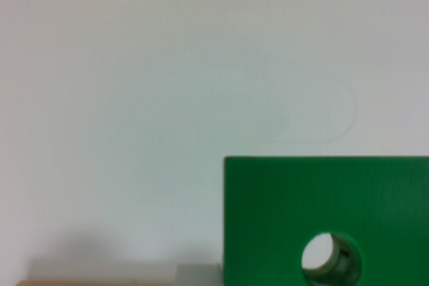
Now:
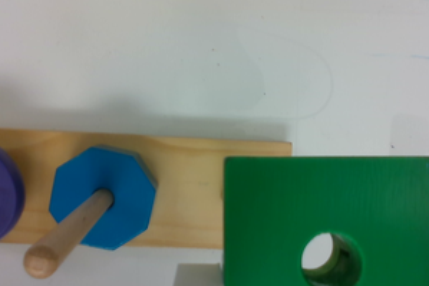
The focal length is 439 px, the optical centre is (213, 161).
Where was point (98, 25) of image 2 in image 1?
[175, 184]
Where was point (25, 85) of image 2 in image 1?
[108, 240]
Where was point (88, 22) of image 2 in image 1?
[166, 182]
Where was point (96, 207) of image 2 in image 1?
out of view
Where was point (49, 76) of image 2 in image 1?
[130, 232]
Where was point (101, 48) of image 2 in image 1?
[177, 204]
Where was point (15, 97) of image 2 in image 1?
[98, 251]
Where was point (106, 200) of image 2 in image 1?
out of view
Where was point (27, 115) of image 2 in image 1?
[110, 268]
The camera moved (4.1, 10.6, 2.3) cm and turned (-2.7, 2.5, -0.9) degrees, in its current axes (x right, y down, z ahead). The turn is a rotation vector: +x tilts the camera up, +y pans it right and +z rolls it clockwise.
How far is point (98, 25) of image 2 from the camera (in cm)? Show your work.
Same point in image 1: (175, 184)
Lens distortion: small
Corrected for the turn = (175, 184) rotated by (2.7, -2.5, 0.9) degrees = (155, 163)
Shift in y = 163 - 25 = 138 px
Pixels from centre = 163 - 161 = 2 px
Depth = (focal length * move down - pixels from centre * move ahead) / shift = (439 * 10.6 - 2 * 2.3) / 138 = (4653.4 - 4.6) / 138 = 4648.8 / 138 = 33.7 cm
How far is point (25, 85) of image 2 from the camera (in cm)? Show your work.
Same point in image 1: (108, 240)
Lens distortion: small
Corrected for the turn = (108, 240) rotated by (2.7, -2.5, 0.9) degrees = (87, 218)
Shift in y = 218 - 85 = 133 px
Pixels from centre = 218 - 161 = 57 px
Depth = (focal length * move down - pixels from centre * move ahead) / shift = (439 * 10.6 - 57 * 2.3) / 133 = (4653.4 - 131.1) / 133 = 4522.3 / 133 = 34.0 cm
